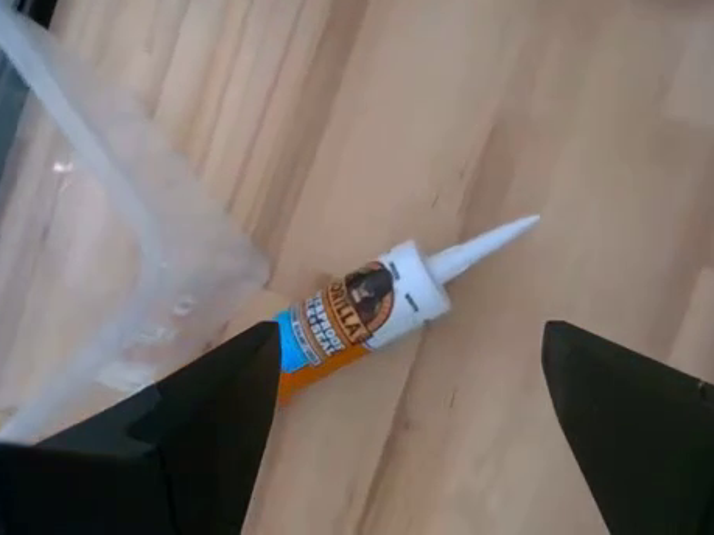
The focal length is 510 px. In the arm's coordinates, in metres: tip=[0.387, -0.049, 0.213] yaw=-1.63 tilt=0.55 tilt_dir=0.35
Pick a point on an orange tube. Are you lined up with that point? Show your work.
Orange tube: pixel (374, 308)
Going straight down, the gripper lands at: (468, 340)
Gap right in the picture ~ -0.050 m
Gap up in the picture ~ 0.018 m
Picture right, in the arm's axes = (cos(yaw), sin(yaw)) = (cos(-1.63), sin(-1.63)) = (-0.059, -0.998)
Picture up, in the arm's axes = (-sin(yaw), cos(yaw)) = (0.998, -0.059)
Move = gap right * picture right + gap up * picture up = -0.050 * (-0.059, -0.998) + 0.018 * (0.998, -0.059) = (0.021, 0.049) m
Goal = tip + move = (0.387, -0.049) + (0.021, 0.049) = (0.408, 0.000) m
Distance to move = sqrt(0.021**2 + 0.049**2) = 0.053 m
Lined up (within 0.02 m)? 0.053 >= 0.02, so no
